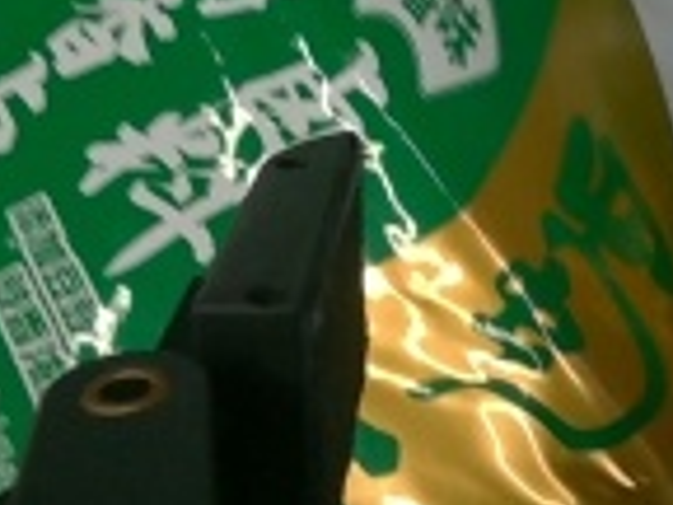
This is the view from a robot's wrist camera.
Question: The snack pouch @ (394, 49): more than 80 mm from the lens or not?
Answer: yes

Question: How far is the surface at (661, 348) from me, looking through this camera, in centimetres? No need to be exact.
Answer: 12

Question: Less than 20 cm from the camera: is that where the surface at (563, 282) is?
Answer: yes

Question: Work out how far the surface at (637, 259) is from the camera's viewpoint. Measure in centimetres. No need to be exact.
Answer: 12

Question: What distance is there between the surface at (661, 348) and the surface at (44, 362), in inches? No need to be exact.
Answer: 3

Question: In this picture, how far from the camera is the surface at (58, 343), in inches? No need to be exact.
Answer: 6

